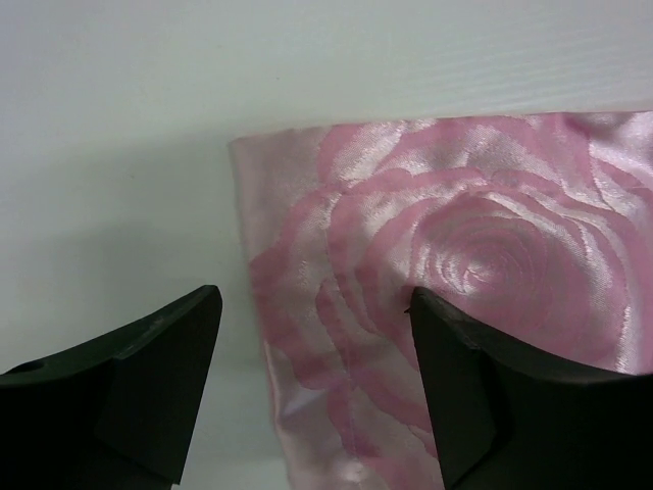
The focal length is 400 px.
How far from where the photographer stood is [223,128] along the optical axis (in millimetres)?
156

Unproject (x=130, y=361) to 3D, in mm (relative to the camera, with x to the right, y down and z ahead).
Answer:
(-42, 24, 84)

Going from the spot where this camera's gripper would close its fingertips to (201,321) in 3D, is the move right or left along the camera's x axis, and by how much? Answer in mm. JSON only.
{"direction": "left", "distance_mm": 36}

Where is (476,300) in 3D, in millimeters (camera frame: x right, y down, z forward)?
(56, 19, 151)

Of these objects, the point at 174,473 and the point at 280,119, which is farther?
the point at 280,119

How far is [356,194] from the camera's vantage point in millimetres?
153

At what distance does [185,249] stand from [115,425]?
0.301 feet

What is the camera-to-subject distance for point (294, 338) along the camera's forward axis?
15.9cm

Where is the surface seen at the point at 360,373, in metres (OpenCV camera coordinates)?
(0.012, 0.048, 0.158)

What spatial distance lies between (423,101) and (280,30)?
61 millimetres

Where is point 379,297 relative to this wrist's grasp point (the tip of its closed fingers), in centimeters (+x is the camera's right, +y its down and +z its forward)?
(2.5, 0.2, 0.5)

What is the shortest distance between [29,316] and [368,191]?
156mm

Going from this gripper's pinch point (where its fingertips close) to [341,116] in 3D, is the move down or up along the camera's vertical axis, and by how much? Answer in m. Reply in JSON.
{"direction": "up", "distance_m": 0.067}

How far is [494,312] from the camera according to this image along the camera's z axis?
15.0 centimetres

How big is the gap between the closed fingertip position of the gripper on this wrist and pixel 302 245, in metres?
0.02

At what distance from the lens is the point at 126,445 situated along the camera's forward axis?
0.08 meters

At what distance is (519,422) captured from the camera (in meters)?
0.06

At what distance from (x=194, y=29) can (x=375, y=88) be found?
75 millimetres

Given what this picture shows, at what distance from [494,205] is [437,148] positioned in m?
0.03

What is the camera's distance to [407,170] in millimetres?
150

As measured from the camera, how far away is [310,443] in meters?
0.16

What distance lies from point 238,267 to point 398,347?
0.07m

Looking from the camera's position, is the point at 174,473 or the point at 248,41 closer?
the point at 174,473

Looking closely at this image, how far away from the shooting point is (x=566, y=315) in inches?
5.80
